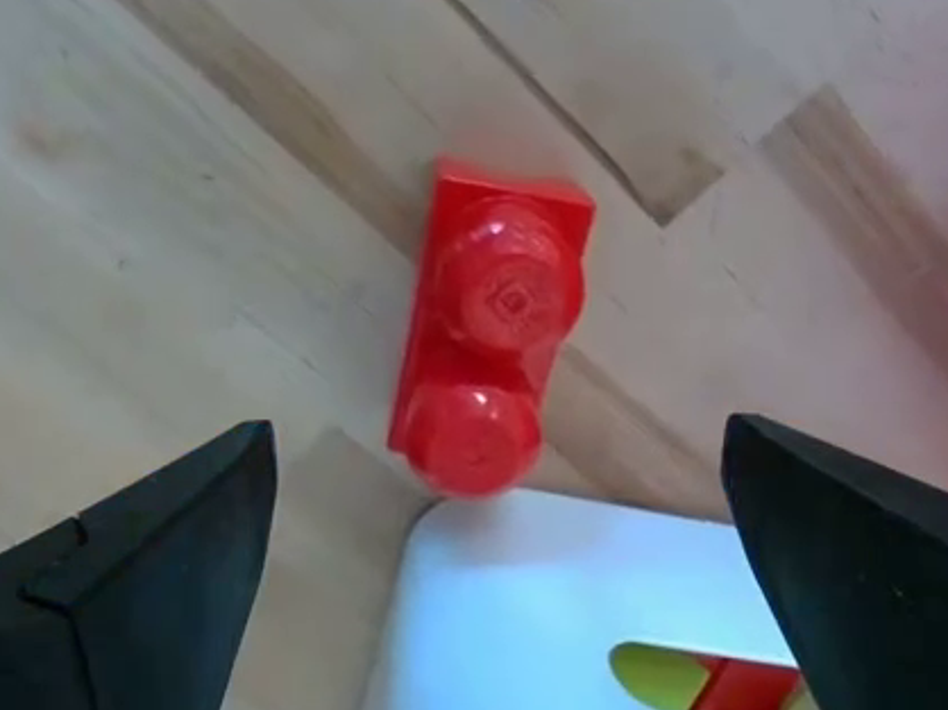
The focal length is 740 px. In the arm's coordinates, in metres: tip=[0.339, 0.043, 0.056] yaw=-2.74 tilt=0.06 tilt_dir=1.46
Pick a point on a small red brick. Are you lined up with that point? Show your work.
Small red brick: at (495, 325)
Going straight down, the gripper lands at: (508, 360)
Error right in the picture ~ -0.003 m
Error up in the picture ~ 0.008 m
Picture right, in the arm's axes = (cos(yaw), sin(yaw)) = (cos(-2.74), sin(-2.74)) = (-0.920, -0.391)
Picture up, in the arm's axes = (-sin(yaw), cos(yaw)) = (0.391, -0.920)
Move = error right * picture right + error up * picture up = -0.003 * (-0.920, -0.391) + 0.008 * (0.391, -0.920) = (0.006, -0.006) m
Target = tip + move = (0.339, 0.043) + (0.006, -0.006) = (0.345, 0.037) m
Distance to move = sqrt(0.006**2 + (-0.006)**2) = 0.008 m
Lined up (within 0.02 m)? 0.008 < 0.02, so yes
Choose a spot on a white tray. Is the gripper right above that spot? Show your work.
White tray: at (633, 634)
Going straight down, the gripper lands at: (508, 360)
Error right in the picture ~ 0.025 m
Error up in the picture ~ -0.051 m
Picture right, in the arm's axes = (cos(yaw), sin(yaw)) = (cos(-2.74), sin(-2.74)) = (-0.920, -0.391)
Picture up, in the arm's axes = (-sin(yaw), cos(yaw)) = (0.391, -0.920)
Move = error right * picture right + error up * picture up = 0.025 * (-0.920, -0.391) + (-0.051) * (0.391, -0.920) = (-0.043, 0.037) m
Target = tip + move = (0.339, 0.043) + (-0.043, 0.037) = (0.296, 0.080) m
Distance to move = sqrt((-0.043)**2 + 0.037**2) = 0.057 m
Lined up (within 0.02 m)? 0.057 >= 0.02, so no
